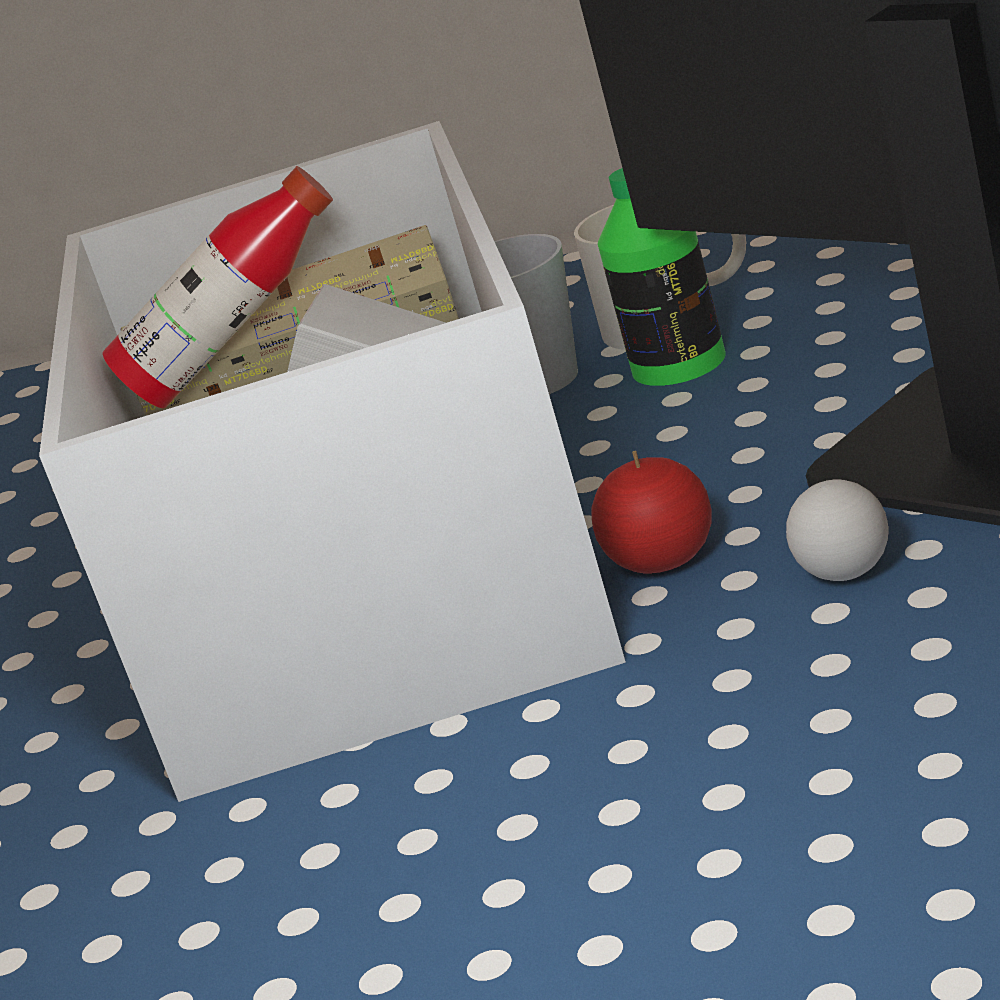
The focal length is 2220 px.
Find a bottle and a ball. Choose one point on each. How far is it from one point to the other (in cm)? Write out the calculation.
Bottle: pixel (215, 291), depth: about 133.2 cm
Ball: pixel (837, 530), depth: about 121.7 cm
Offset in the image plane: about 38.3 cm
Depth offset = 133.2 - 121.7 = 11.5 cm
Straight-line distance = sqrt(offset in the image plane^2 + depth offset^2) = sqrt(38.3^2 + 11.5^2) = 40.0 cm
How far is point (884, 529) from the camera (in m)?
1.230
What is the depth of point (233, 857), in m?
1.168
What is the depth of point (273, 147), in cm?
437.6
